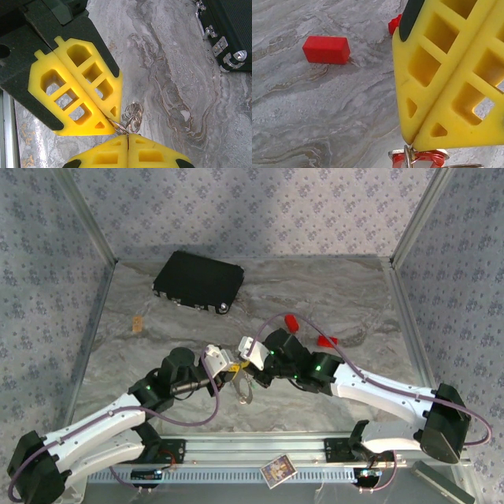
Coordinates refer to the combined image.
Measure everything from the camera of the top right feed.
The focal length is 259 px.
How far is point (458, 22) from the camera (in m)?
0.070
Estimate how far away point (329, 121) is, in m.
0.323
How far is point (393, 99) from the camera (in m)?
0.341
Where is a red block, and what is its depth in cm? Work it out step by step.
Pixel: (326, 49)
Endpoints: (302, 49), (349, 50)
Apparent span = √((349 − 302)² + (50 − 49)²) = 47 px
True span ≈ 6.7 cm
Depth = focal length × true span ÷ apparent span = 259 × 6.7 ÷ 47 = 36.9 cm
